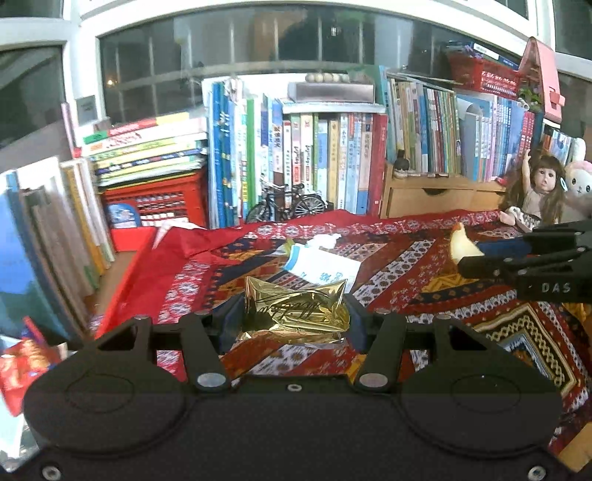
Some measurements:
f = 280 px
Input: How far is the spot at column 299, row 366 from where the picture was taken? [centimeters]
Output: ~29.9 cm
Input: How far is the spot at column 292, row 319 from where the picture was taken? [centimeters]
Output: ~14.1 cm
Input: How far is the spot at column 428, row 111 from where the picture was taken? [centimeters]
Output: ~54.3 cm
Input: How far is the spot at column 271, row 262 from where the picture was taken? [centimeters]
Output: ~46.8 cm
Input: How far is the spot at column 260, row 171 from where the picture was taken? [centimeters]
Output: ~53.3 cm
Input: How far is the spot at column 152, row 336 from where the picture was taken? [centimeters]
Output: ~7.9 cm
